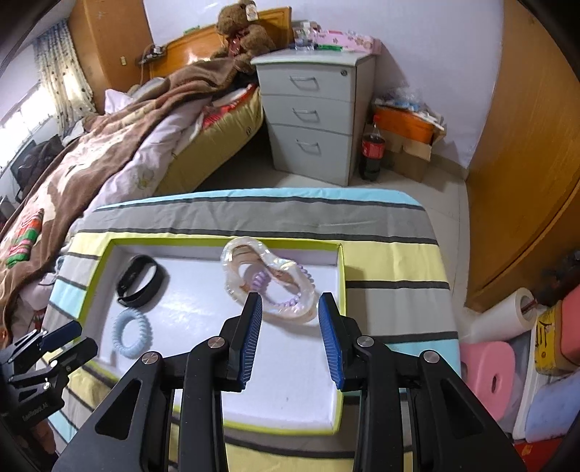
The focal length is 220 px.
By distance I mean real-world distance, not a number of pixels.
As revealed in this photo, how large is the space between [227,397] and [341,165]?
0.918 metres

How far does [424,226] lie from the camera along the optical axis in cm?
22.4

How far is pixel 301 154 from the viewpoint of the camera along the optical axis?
37.08 inches

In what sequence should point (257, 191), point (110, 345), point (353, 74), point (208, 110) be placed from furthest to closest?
point (208, 110) > point (353, 74) > point (257, 191) > point (110, 345)

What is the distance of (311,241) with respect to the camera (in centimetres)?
18.9

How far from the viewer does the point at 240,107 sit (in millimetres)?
762

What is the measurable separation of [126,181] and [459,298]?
3.728 feet

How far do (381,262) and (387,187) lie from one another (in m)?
0.888

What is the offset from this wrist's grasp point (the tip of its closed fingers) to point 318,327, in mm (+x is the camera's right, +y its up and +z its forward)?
(24, -33, 47)

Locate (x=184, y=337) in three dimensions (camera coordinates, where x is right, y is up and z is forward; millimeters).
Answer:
(-96, -86, 178)

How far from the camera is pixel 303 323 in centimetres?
17.9

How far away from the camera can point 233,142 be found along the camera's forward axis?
797mm

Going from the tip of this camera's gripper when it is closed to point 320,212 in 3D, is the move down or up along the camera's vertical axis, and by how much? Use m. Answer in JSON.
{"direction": "up", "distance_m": 0.071}

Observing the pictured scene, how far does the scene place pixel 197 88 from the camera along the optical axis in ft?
2.211

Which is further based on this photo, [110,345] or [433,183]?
[433,183]

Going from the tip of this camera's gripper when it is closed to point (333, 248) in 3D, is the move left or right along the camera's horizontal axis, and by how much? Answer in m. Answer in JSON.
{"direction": "right", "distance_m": 0.037}

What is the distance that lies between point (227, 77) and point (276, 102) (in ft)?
0.899

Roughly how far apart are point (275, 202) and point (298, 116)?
696mm

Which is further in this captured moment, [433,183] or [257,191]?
[433,183]

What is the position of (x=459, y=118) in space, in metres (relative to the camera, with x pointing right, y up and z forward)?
(0.870, 0.636, 0.748)

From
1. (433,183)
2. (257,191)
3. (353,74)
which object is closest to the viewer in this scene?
(257,191)

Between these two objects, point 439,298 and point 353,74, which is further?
point 353,74

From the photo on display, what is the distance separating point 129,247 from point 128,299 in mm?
75

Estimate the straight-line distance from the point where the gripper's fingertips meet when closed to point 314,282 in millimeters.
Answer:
74

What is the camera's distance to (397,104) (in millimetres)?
804

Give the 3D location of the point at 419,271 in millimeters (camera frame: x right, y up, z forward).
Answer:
(130, -28, 194)

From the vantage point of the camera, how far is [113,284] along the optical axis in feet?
0.707
